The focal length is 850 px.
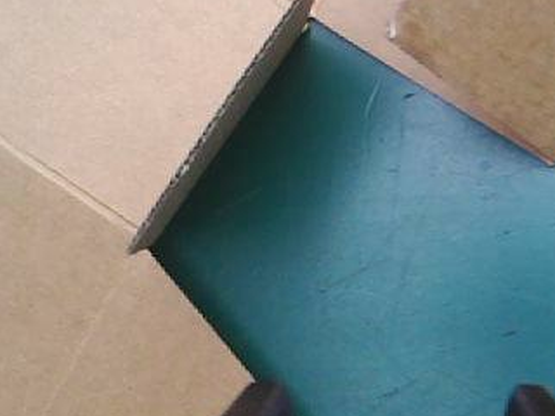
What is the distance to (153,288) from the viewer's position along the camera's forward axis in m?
0.32

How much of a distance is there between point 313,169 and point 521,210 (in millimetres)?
75

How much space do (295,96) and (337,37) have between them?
26 mm

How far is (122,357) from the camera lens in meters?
0.32

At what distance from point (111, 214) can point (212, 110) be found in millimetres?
54

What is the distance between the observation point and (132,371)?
320mm

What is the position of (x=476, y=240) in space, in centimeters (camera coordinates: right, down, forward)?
(6.8, 1.1, 29.0)

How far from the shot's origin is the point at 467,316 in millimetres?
289

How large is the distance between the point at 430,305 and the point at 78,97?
5.96 inches

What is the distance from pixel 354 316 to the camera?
301 mm

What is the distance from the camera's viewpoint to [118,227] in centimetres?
32.4

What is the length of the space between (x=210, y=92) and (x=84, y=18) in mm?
57

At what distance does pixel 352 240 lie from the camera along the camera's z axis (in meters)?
0.30

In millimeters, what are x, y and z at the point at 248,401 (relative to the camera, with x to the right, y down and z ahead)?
(-4, 25, 112)

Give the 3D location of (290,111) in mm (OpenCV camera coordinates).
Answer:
(5, -35, 312)

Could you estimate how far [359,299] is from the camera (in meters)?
0.30

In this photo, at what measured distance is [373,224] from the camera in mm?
301

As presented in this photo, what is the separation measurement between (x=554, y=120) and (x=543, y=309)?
0.210ft
